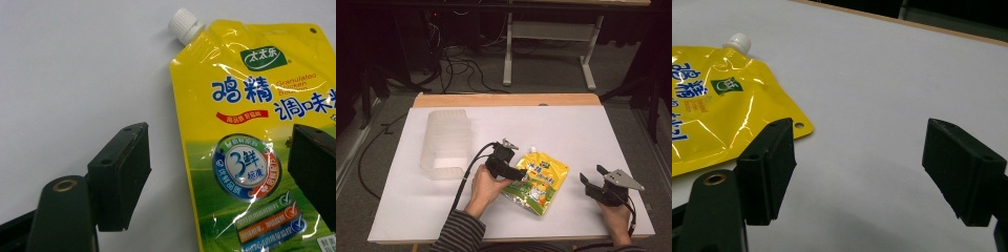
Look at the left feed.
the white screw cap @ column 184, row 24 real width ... 2.2 cm
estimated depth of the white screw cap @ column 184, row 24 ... 16.4 cm
